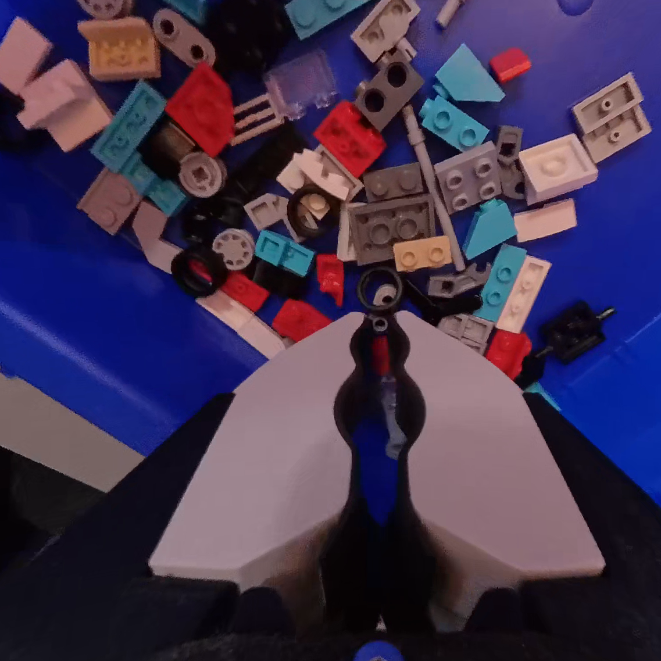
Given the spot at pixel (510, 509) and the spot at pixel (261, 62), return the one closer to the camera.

The spot at pixel (510, 509)

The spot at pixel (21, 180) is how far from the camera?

Roughly 0.137 meters

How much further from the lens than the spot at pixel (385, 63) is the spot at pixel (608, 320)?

Roughly 0.026 meters

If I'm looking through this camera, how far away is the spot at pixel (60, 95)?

Roughly 0.125 meters

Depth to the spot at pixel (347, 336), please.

Roughly 0.113 meters

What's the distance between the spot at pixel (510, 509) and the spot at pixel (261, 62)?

Roughly 0.117 meters

